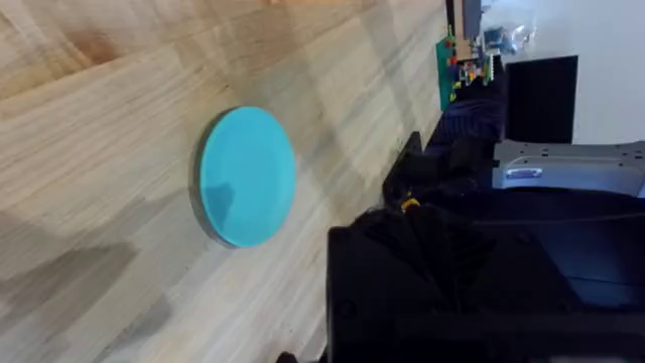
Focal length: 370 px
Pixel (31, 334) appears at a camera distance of 17.8 cm.
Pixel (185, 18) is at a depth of 25.1 cm.
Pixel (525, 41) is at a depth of 209.4 cm.
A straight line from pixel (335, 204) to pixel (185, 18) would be 26.3 cm long.
